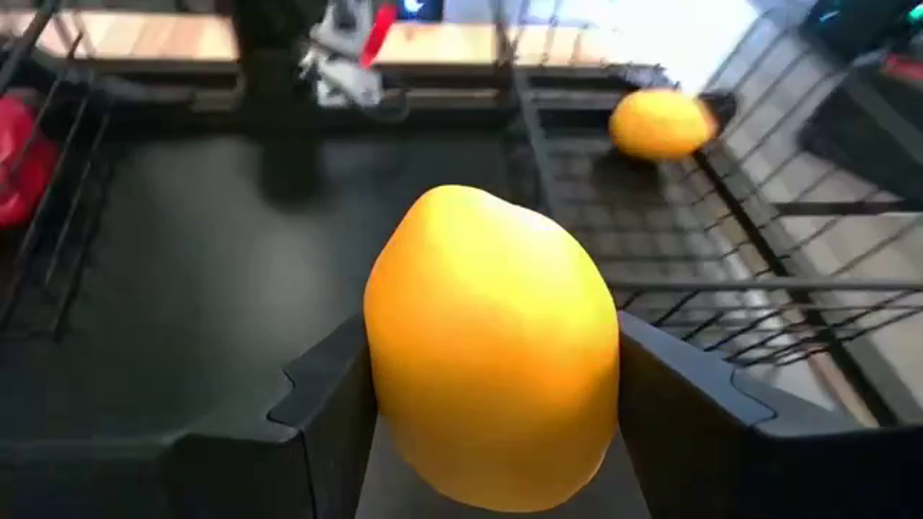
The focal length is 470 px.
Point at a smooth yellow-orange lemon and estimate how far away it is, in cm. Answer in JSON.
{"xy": [492, 361], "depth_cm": 8.0}
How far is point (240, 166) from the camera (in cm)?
37.8
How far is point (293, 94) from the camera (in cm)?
39.8
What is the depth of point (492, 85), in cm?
51.1
